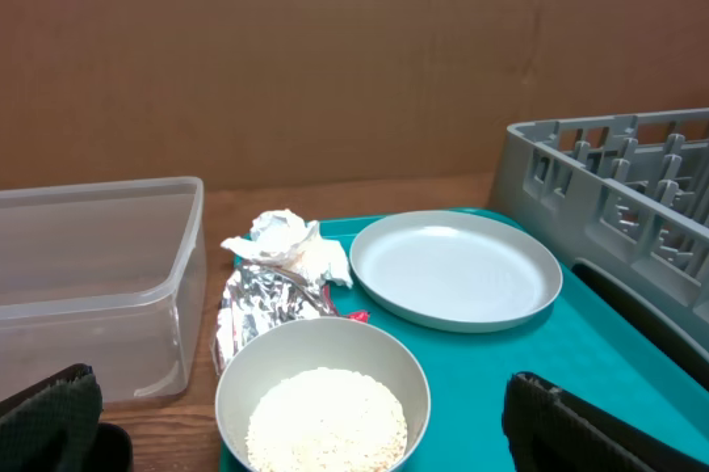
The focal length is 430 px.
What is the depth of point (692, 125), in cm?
52.9
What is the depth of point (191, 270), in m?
0.307
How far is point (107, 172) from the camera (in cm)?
61.3
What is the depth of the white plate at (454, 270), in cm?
37.5
